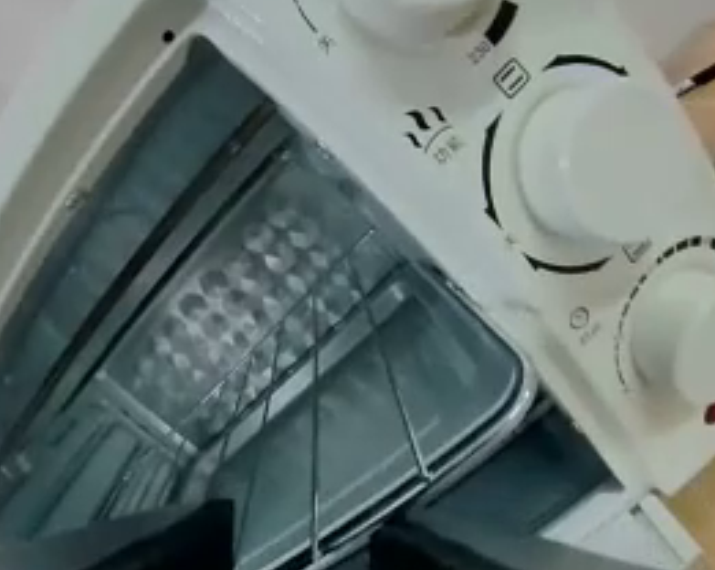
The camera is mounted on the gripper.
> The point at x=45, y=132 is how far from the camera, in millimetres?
Maybe 82 millimetres.
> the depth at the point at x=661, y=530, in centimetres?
Roughly 12 centimetres from the viewpoint.
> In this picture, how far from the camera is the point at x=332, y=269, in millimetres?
About 356 millimetres from the camera.
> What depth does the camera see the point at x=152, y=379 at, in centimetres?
Close to 37 centimetres.
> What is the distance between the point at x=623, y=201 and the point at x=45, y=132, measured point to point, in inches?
Estimated: 5 inches.
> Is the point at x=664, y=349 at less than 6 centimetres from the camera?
no
